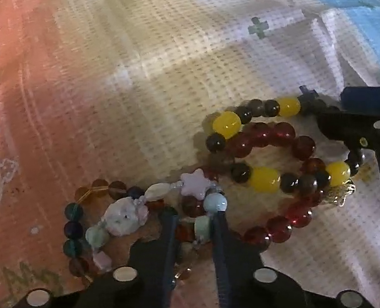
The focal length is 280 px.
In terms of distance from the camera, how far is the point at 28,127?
142mm

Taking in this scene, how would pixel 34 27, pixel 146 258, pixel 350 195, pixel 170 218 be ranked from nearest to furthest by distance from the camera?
1. pixel 146 258
2. pixel 170 218
3. pixel 350 195
4. pixel 34 27

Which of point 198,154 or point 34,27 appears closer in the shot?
point 198,154

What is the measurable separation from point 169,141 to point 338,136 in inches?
3.61

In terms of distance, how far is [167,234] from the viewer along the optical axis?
0.330ft

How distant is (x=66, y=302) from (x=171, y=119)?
0.104 meters

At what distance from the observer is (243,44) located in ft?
0.546

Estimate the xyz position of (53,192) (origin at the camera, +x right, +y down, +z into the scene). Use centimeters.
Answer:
(-7.0, 1.9, 13.2)

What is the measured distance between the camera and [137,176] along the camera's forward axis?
0.452 ft

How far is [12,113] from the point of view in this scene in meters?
0.144

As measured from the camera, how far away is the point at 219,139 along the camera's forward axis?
13.8cm

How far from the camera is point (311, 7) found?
188 mm

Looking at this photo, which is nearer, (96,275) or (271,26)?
(96,275)

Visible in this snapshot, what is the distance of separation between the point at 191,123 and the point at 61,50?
10.0 cm

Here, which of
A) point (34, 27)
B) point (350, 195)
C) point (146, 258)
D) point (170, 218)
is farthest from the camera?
point (34, 27)

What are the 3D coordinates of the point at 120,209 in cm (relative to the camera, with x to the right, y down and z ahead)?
(-3.1, 2.5, 12.3)

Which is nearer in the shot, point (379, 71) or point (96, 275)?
point (96, 275)

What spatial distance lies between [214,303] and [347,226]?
0.081m

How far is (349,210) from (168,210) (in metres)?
0.097

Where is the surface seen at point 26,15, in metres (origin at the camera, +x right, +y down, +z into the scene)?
(-0.127, -0.108, 0.174)

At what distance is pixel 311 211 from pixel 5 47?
8.82 inches

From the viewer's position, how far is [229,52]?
0.164 metres

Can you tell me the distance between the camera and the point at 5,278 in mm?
111
